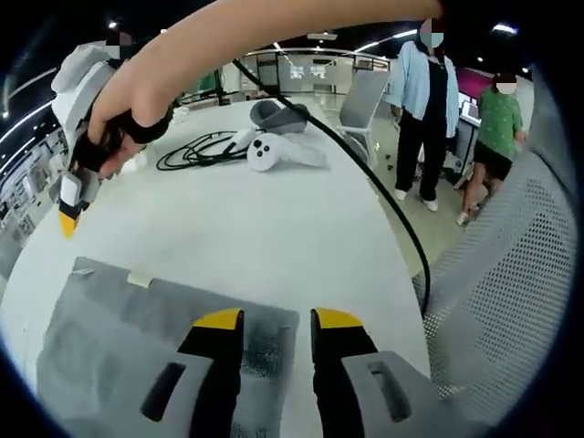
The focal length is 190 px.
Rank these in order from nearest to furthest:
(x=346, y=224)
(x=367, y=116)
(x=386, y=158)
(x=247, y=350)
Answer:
(x=247, y=350), (x=346, y=224), (x=367, y=116), (x=386, y=158)

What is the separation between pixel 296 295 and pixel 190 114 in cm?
144.1

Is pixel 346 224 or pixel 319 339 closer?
pixel 319 339

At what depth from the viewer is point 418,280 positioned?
0.496 ft

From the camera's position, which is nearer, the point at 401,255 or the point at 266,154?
the point at 401,255

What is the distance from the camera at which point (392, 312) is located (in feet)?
0.430

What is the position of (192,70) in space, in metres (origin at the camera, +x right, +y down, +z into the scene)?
(-0.059, -0.097, 0.085)

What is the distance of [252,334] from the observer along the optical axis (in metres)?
0.127

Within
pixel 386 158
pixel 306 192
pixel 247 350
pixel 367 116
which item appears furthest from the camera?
pixel 386 158

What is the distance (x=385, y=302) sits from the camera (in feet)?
0.456

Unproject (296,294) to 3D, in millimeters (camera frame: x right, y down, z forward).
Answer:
(9, 60, 153)

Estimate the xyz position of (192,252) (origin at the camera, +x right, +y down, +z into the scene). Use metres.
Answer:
(-0.099, 0.032, 0.190)

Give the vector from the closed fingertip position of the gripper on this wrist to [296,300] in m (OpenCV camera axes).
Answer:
(0.011, 0.013, 0.024)

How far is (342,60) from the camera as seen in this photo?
12.530 feet

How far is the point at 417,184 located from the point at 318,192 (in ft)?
7.293

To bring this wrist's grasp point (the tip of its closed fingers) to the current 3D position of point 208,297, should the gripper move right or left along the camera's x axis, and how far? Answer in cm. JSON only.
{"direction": "left", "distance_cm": 6.4}

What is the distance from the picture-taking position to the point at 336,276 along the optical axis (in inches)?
6.43

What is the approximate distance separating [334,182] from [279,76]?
18.701ft

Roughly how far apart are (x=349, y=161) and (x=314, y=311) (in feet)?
1.012

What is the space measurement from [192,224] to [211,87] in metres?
1.618

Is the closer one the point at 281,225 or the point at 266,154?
the point at 281,225

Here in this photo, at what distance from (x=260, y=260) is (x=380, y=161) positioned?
2508 millimetres

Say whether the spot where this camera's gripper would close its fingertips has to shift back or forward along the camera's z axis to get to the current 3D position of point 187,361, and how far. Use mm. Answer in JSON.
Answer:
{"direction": "back", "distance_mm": 71}

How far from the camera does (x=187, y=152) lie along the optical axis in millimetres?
428

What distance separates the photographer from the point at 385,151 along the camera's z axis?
8.097 ft

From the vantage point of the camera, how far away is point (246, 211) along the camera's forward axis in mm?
238

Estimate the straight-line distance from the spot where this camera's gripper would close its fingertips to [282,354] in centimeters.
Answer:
4.5
